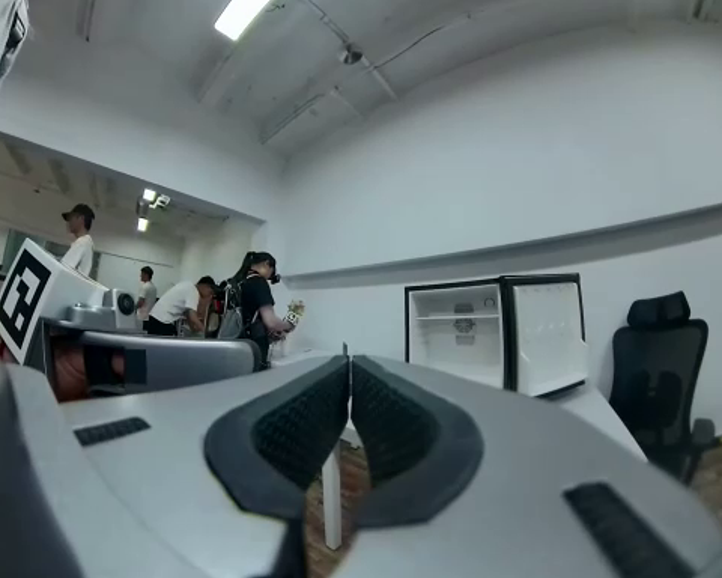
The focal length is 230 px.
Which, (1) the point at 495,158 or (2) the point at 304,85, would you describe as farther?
(2) the point at 304,85

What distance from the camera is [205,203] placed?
1945mm

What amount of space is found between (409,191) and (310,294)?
141.5 cm

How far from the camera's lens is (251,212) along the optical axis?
2300 mm

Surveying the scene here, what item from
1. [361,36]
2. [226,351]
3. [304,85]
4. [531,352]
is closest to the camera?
[226,351]

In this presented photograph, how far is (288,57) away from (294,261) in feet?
6.836

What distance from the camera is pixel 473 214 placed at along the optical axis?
53.39 inches

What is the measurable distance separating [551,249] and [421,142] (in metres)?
1.232

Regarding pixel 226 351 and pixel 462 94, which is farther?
pixel 462 94

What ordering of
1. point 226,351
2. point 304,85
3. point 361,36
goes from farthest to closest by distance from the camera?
point 304,85
point 361,36
point 226,351

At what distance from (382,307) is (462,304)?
2.765ft

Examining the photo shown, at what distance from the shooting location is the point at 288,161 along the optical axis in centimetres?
269.6

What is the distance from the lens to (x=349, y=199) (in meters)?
1.985

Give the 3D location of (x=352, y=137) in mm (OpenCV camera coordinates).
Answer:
(-72, -1549, 2018)

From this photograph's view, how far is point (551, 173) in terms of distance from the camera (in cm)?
104.5

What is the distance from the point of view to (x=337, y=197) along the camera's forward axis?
6.828ft

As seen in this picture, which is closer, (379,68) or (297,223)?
(379,68)

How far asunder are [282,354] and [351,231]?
3.870 ft

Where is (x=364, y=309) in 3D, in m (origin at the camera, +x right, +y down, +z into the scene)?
(0.033, 0.174, 1.951)

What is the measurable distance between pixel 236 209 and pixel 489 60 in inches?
111.25

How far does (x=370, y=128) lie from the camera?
188.6 cm

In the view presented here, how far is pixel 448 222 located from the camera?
4.765 ft

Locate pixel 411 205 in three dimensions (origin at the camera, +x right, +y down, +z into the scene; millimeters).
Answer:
(389, -622, 1624)
